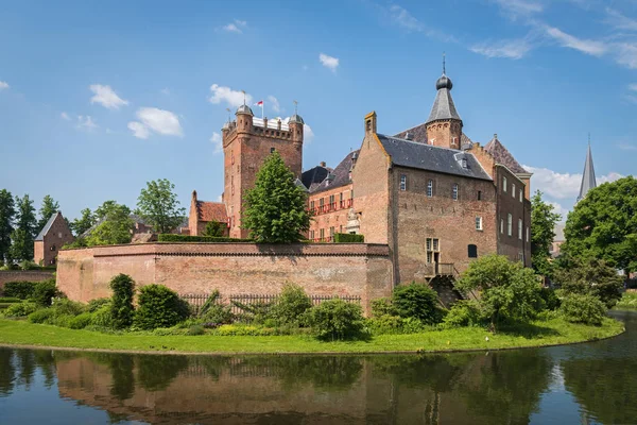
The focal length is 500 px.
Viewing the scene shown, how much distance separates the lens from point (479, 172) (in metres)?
38.3

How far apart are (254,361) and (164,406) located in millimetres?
7254

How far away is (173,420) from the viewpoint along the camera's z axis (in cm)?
1462

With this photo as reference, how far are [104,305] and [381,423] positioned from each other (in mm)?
22962

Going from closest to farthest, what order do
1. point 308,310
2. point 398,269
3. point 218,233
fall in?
1. point 308,310
2. point 398,269
3. point 218,233

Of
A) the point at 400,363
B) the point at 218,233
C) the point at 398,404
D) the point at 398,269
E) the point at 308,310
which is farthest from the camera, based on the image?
the point at 218,233

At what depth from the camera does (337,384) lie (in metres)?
19.1

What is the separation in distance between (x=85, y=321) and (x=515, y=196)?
34.6 m

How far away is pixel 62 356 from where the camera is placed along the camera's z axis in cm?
2353

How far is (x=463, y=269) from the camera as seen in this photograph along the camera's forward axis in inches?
1422

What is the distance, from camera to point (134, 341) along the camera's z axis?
25.7m

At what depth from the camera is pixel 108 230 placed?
51.5 meters

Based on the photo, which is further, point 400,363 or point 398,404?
point 400,363

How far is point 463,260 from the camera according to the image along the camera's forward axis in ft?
119

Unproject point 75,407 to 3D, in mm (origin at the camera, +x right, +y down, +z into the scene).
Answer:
(-7742, 6218, 15883)

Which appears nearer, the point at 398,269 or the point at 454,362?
the point at 454,362

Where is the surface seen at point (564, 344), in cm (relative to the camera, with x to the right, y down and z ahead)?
(1438, 774, 2912)

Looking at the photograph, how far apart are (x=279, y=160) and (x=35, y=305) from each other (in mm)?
21288

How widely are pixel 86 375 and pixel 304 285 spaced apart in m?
14.5

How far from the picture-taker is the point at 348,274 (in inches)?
1248

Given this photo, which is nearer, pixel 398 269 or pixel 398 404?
pixel 398 404

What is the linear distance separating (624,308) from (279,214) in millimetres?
40302

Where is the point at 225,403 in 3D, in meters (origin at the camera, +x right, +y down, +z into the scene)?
(-3.05, 6.25, 16.33)
